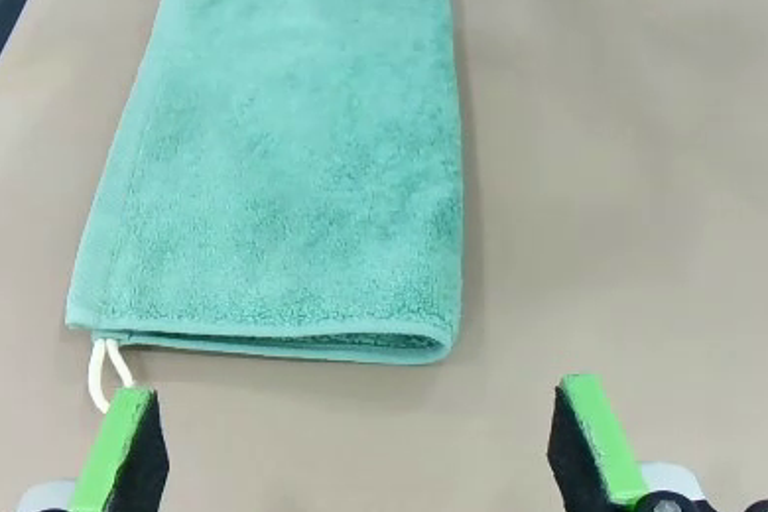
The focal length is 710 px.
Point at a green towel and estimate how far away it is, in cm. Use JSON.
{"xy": [288, 134], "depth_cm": 36.7}
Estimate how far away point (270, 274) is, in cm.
32.1
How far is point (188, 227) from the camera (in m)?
0.334
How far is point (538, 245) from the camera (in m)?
0.331
